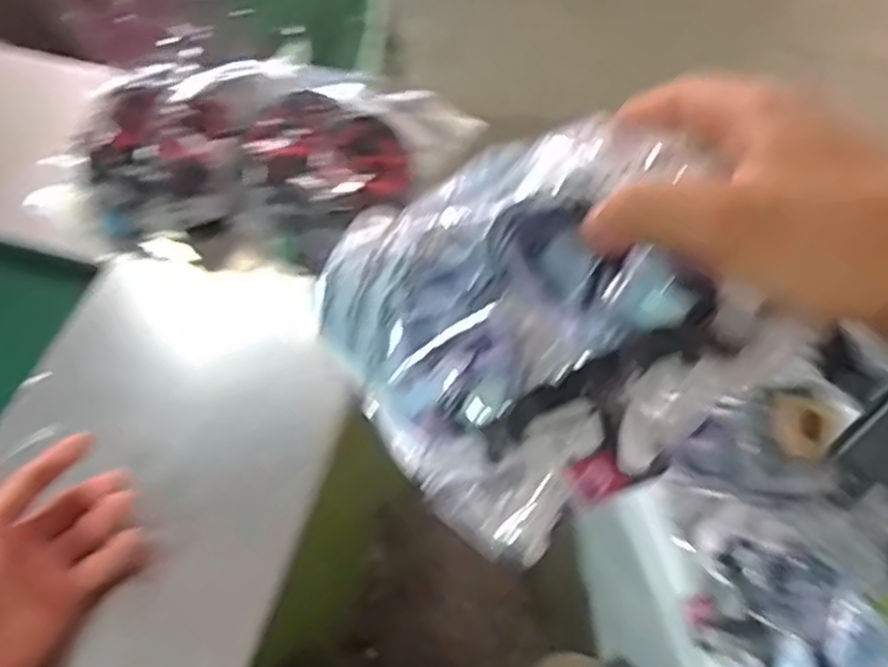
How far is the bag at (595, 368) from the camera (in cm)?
30.5
